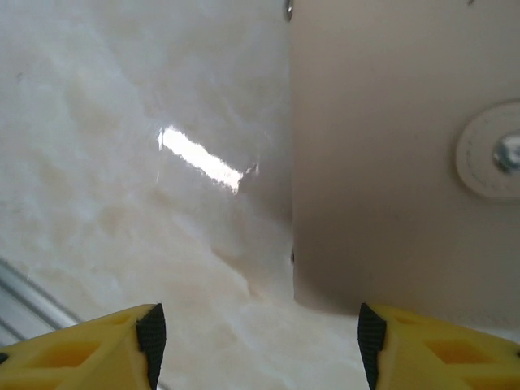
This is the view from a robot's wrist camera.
Aligning the TCP with the tan card holder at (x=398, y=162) requires a shift to the right.
The gripper's remaining advance to be level with the tan card holder is 18 mm.
Aiming the end effector at the tan card holder requires, in the camera image, a move up.
